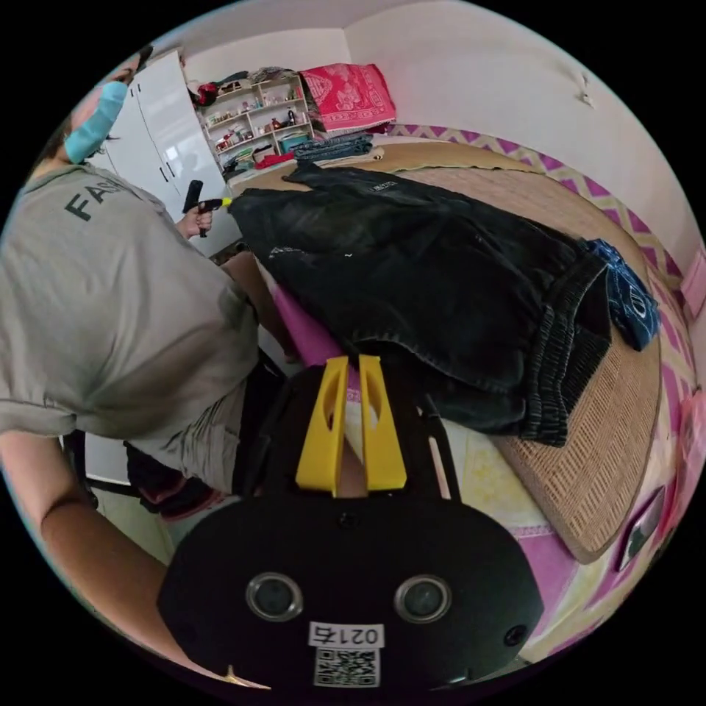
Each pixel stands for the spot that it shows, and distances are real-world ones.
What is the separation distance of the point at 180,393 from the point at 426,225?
519mm

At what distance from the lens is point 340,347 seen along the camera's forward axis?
0.251m

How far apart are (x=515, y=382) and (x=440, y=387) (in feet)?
0.260

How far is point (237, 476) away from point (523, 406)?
468 millimetres

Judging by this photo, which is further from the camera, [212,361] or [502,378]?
[212,361]

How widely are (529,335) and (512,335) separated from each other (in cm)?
2.2

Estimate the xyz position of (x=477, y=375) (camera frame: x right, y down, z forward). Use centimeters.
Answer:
(12.1, 1.6, 18.7)

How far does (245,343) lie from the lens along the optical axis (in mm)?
429

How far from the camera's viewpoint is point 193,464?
1.135 feet

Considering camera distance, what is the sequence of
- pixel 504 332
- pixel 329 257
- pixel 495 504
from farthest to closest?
pixel 329 257
pixel 504 332
pixel 495 504

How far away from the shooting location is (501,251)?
0.268 m

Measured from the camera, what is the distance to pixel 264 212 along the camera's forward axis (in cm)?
49.5

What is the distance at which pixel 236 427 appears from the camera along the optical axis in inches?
14.36

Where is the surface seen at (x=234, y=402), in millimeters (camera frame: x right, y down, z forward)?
(-257, 91, 394)

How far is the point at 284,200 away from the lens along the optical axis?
51.4 centimetres

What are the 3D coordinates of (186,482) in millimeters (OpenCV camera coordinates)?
(-500, 362, 428)

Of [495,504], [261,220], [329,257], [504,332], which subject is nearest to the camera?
[495,504]

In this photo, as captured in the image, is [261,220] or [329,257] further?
[261,220]

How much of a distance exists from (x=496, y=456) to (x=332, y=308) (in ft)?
0.832

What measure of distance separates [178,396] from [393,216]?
50.8 cm

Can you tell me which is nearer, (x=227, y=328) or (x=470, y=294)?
(x=470, y=294)

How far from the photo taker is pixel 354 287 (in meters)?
0.272

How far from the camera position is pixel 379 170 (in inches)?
23.34
